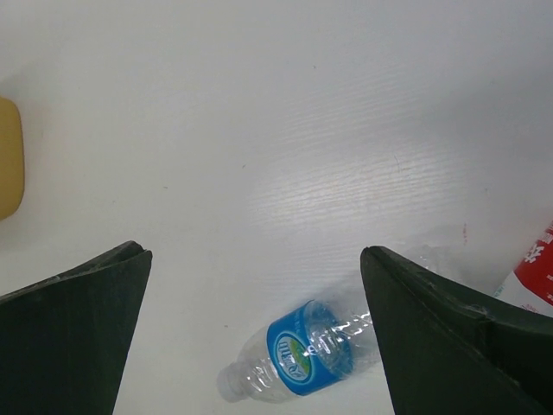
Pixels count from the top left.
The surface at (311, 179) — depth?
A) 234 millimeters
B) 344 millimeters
B
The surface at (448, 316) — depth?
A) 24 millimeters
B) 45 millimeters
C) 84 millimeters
C
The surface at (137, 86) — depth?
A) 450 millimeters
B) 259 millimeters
A
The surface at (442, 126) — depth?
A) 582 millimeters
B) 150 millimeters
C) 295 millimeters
C
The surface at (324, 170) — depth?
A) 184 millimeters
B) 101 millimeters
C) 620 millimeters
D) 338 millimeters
D
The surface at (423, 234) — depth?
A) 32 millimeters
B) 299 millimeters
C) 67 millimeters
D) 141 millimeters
B
